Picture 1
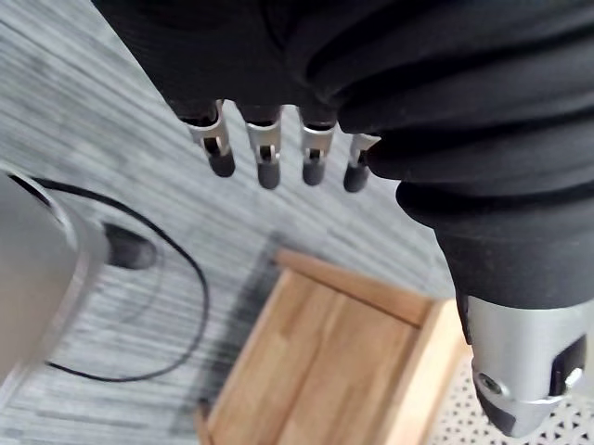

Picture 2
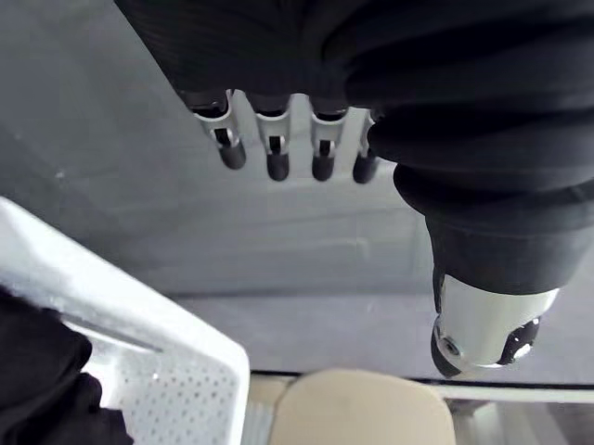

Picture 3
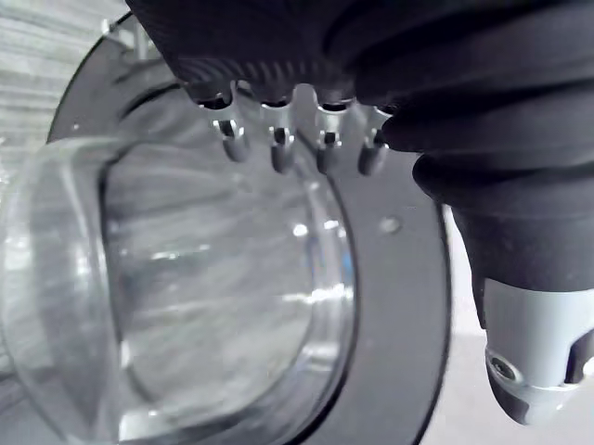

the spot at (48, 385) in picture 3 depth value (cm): 20.3
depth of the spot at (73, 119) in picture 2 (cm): 18.5
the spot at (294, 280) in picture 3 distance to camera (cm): 19.7
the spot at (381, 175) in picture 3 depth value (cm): 18.7
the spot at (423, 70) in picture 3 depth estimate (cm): 4.9
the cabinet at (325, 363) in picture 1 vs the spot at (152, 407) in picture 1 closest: cabinet at (325, 363) in picture 1
